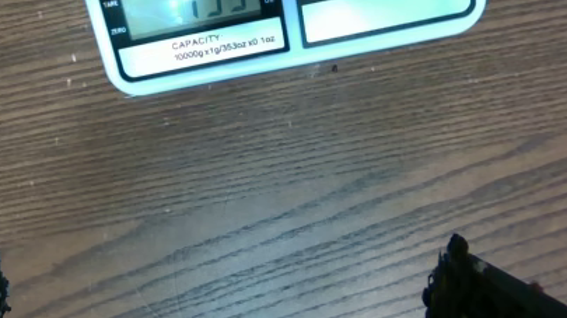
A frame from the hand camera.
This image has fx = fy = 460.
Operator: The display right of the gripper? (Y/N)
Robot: N
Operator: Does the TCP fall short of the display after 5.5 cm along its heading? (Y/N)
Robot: Y
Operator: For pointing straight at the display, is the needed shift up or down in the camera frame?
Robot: up
